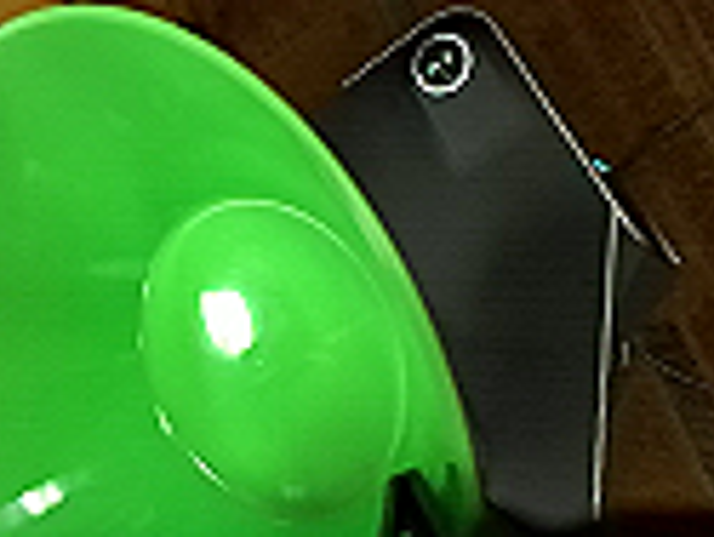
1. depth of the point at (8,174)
Roughly 0.15 m
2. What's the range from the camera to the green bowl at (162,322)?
Roughly 0.18 m
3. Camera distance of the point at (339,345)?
Roughly 0.16 m
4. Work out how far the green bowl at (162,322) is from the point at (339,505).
Roughly 0.09 m
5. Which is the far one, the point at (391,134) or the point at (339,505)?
The point at (391,134)
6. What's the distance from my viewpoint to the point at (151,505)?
Roughly 0.17 m
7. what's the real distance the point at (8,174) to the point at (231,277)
Roughly 0.07 m
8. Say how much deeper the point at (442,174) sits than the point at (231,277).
Roughly 0.30 m
